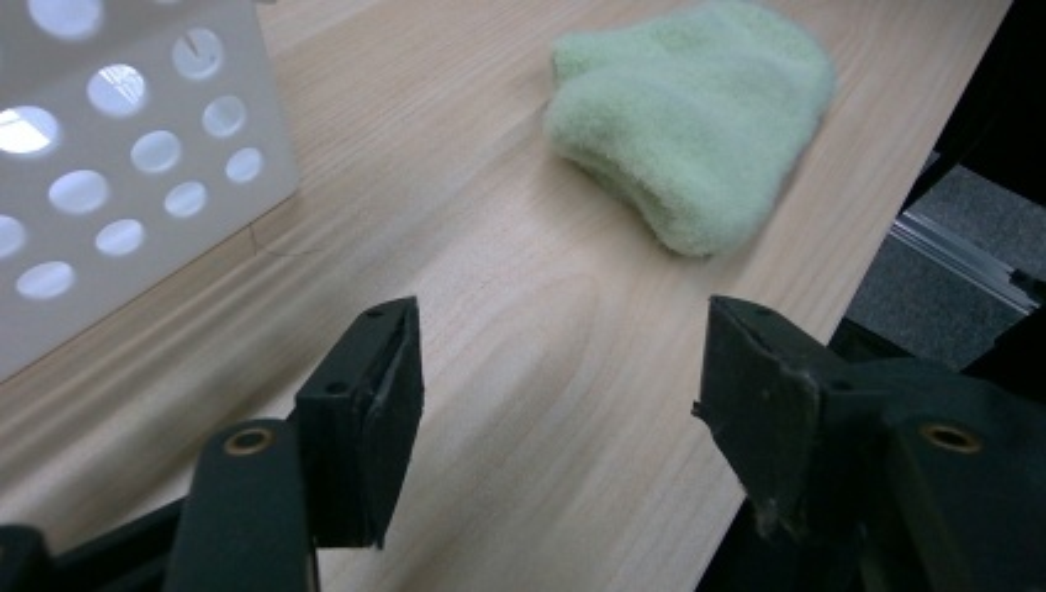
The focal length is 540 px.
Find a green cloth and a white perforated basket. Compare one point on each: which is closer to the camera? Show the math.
Green cloth: at (694, 92), depth ≈ 15.4 cm
White perforated basket: at (146, 159), depth ≈ 10.3 cm
Depths: 10.3 < 15.4
Closer: white perforated basket
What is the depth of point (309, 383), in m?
0.067
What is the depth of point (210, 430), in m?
0.115
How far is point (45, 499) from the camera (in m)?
0.104
